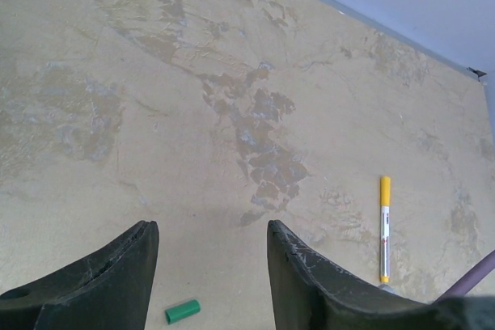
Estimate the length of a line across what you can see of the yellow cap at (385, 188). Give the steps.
True size ≈ 4.1 cm
Endpoints: (385, 175), (385, 205)
Size in the image = 205 - 175 = 30 px
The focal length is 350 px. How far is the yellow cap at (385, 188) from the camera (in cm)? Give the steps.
Depth = focal length · true size / size in the image = 350 · 4.1 / 30 = 47.8 cm
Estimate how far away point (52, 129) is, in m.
0.296
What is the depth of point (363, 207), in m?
0.462
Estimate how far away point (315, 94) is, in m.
0.462
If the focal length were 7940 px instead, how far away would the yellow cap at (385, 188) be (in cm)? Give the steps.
Depth = focal length · true size / size in the image = 7940 · 4.1 / 30 = 1085.1 cm
